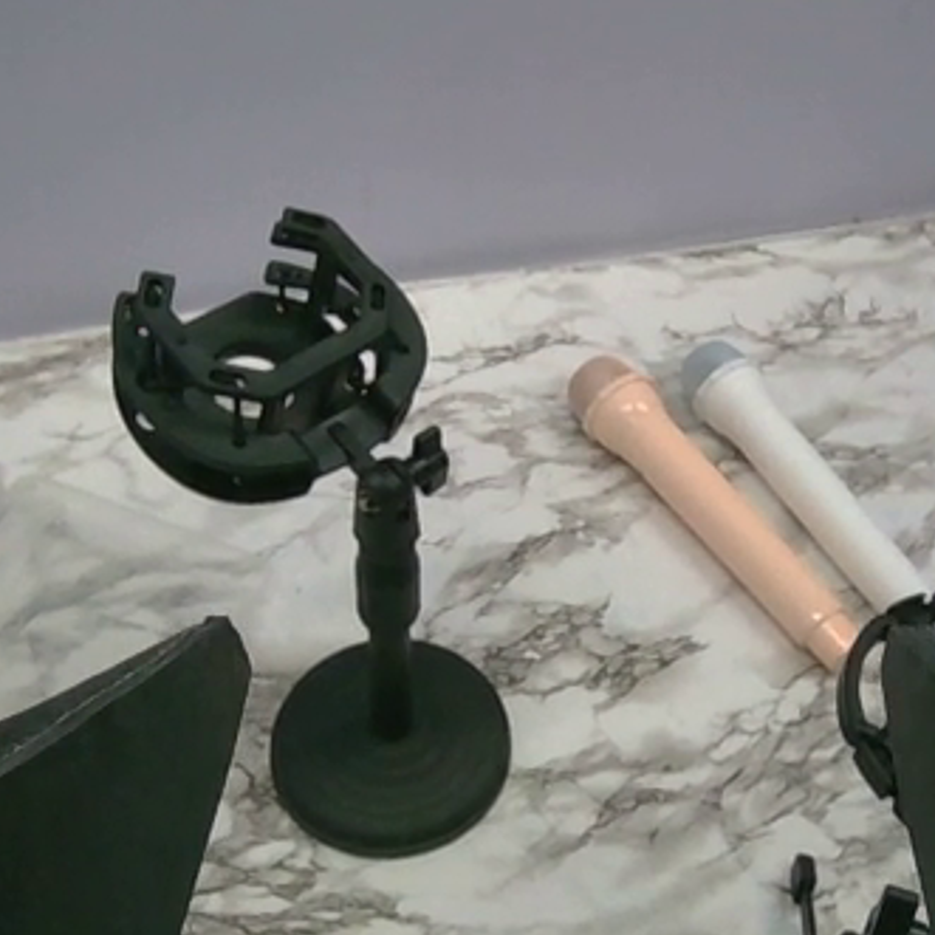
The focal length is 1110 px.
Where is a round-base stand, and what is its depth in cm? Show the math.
Location: (374, 789)
Edge pixels: (272, 749), (509, 749)
Size in pixels = 509 - 272 = 237 px
Physical size ≈ 10.6 cm
Distance from the camera = focal length · physical size / size in pixels = 1110 · 10.6 / 237 = 49.6 cm
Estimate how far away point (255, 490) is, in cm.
37.3
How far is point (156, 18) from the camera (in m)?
0.573
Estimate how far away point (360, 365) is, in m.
0.391
